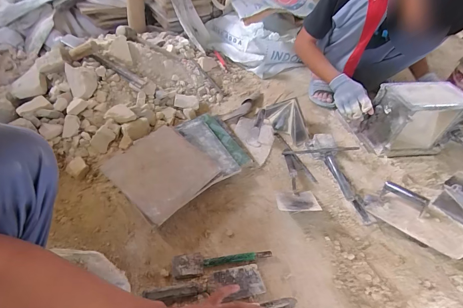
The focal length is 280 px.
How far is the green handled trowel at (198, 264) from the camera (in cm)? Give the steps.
Opposite edges: (171, 268), (271, 254)
Real size ≈ 24.6 cm
Apparent size = √((271 - 171)² + (268 - 254)²) = 101 px
Distance = focal length × real size / apparent size = 280 × 24.6 / 101 = 68.2 cm
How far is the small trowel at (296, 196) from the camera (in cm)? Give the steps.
Opposite edges: (285, 154), (316, 211)
Real size ≈ 19.2 cm
Apparent size = √((316 - 285)² + (211 - 154)²) = 65 px
Distance = focal length × real size / apparent size = 280 × 19.2 / 65 = 82.7 cm
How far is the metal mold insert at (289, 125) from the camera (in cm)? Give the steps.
Opposite edges: (281, 101), (297, 148)
Real size ≈ 17.9 cm
Apparent size = √((297 - 281)² + (148 - 101)²) = 50 px
Distance = focal length × real size / apparent size = 280 × 17.9 / 50 = 100.2 cm
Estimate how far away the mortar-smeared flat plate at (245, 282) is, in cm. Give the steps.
Opposite edges: (216, 285), (260, 274)
Real size ≈ 10.5 cm
Apparent size = √((260 - 216)² + (285 - 274)²) = 45 px
Distance = focal length × real size / apparent size = 280 × 10.5 / 45 = 65.3 cm
